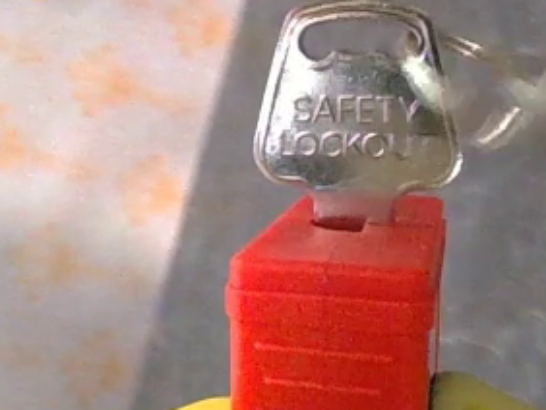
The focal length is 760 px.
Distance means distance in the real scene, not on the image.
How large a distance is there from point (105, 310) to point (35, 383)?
0.234 ft

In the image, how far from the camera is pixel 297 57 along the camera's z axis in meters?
0.086

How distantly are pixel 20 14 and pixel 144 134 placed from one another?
0.423ft

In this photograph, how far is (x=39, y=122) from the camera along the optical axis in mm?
578

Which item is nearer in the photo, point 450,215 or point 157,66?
point 450,215

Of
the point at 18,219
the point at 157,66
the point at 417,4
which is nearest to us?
the point at 417,4

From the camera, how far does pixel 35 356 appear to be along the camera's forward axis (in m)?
0.584

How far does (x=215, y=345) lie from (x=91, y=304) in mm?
128

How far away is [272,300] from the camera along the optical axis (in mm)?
75

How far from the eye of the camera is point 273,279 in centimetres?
7.5

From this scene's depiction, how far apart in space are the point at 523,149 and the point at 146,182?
0.358m

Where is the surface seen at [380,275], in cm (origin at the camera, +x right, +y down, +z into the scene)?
(1.0, 0.7, 7.3)

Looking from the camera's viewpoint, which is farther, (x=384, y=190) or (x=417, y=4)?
(x=417, y=4)

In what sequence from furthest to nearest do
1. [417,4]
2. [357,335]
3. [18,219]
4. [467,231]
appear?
[18,219]
[417,4]
[467,231]
[357,335]

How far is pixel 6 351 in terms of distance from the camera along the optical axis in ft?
1.883

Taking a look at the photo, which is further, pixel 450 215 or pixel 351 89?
pixel 450 215

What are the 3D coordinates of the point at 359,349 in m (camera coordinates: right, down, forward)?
(0.008, 0.014, 0.074)

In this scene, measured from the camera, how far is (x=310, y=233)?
85 millimetres

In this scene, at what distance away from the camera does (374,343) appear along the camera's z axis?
74 mm

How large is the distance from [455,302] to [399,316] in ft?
0.922

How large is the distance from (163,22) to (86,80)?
0.265 ft

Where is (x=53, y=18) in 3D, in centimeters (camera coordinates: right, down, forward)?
(-16.6, -14.2, 57.9)

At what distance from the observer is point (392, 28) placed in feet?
0.285
